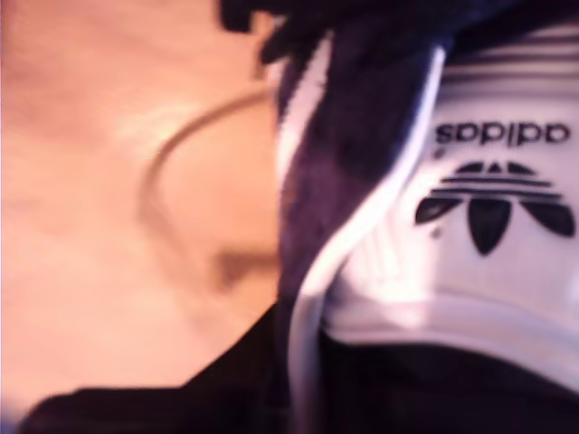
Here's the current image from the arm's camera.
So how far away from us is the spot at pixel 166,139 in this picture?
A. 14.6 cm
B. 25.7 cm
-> A
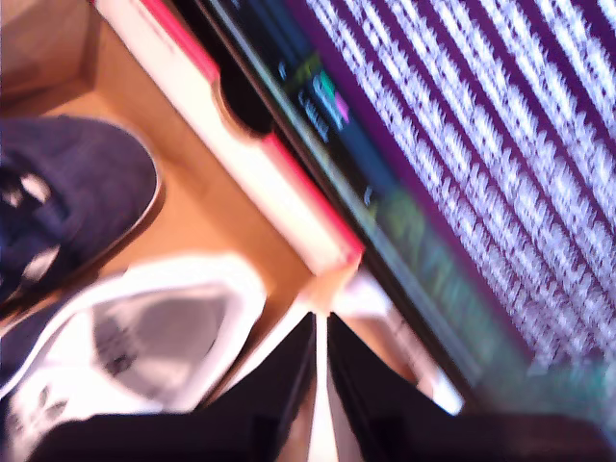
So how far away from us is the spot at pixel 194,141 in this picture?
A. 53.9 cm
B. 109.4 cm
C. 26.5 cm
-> C
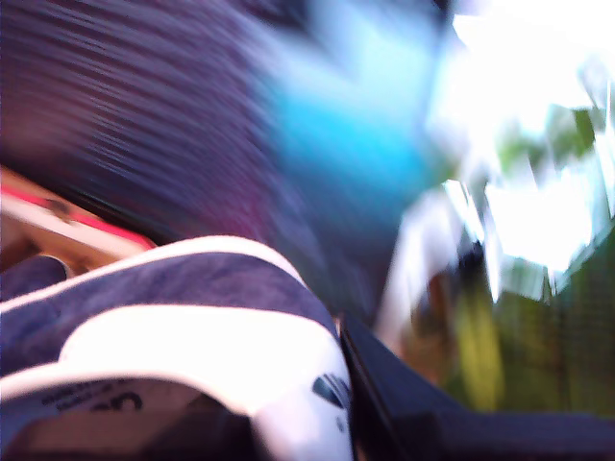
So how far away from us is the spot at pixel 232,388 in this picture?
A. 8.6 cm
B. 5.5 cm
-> A
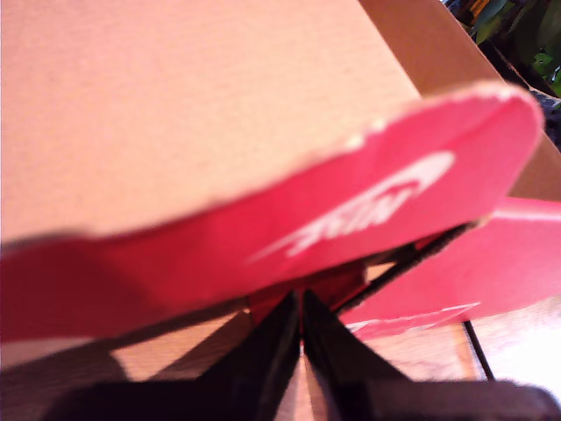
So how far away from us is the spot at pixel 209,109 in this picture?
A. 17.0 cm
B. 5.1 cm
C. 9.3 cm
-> C
